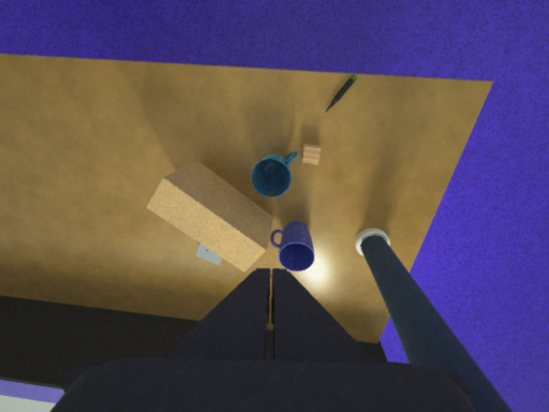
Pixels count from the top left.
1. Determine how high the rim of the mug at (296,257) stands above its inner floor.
11.1 cm
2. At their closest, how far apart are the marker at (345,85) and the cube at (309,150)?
7.5 cm
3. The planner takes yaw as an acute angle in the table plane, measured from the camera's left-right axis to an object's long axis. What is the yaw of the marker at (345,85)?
52°
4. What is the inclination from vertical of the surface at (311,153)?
89°
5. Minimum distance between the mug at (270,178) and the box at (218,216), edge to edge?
7.0 cm
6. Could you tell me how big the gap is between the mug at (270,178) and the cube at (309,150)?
1.6 cm
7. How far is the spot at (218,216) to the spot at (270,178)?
18.2 cm
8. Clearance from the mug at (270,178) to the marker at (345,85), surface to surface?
10.8 cm
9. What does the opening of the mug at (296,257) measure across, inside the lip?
8.5 cm
